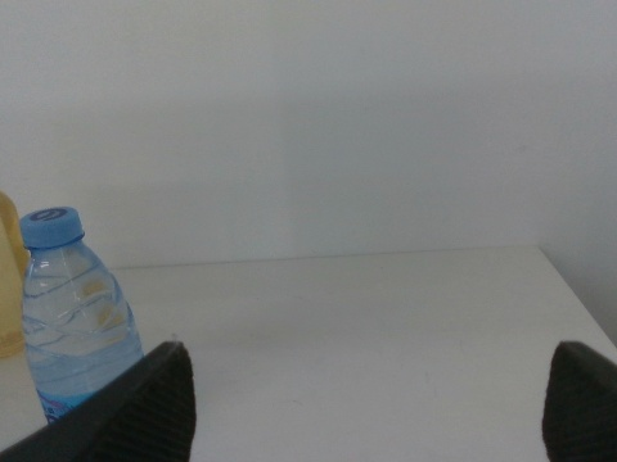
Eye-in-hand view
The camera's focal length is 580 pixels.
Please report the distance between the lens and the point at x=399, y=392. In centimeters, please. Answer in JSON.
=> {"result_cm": 41.9}
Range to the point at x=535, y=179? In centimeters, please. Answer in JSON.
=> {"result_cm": 61.4}
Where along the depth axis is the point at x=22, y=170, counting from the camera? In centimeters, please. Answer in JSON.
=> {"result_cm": 63.1}
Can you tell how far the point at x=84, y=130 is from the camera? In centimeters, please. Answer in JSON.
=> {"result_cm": 61.1}
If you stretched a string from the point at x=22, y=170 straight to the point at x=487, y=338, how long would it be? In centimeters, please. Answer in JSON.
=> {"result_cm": 50.1}
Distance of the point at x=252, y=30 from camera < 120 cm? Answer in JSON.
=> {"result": true}
